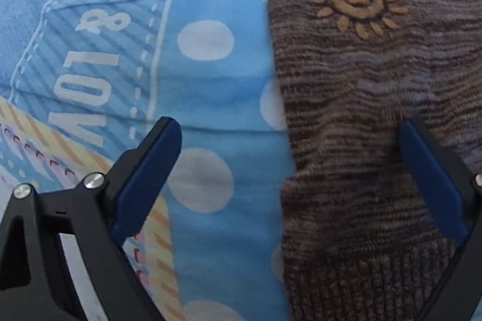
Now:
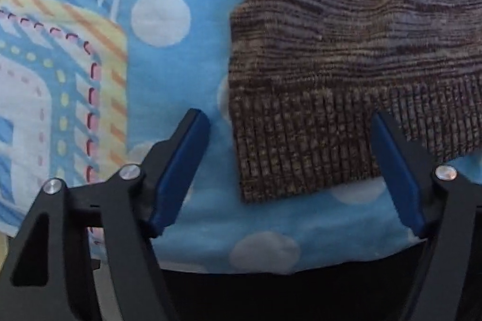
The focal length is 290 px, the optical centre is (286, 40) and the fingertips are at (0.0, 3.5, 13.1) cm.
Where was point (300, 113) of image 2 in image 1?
[357, 279]
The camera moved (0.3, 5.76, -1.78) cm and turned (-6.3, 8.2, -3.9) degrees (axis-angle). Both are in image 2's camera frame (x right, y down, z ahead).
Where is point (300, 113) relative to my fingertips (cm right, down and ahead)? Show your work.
Same point in image 1: (357, 279)
Lens distortion: too large to triangulate
Depth ≈ 11.5 cm
Right of the camera = (x − centre x) × depth / focal length = (300 − 286) × 11.5 / 290 = 0.6 cm
Down from the camera = (y − centre y) × depth / focal length = (113 − 40) × 11.5 / 290 = 2.9 cm
Offset = (right, down, depth) − fingertips = (0.6, 2.9, 11.5) − (0.0, 3.5, 13.1) = (0.6, -0.6, -1.6) cm
If I closed now, would that point be between the fingertips? yes
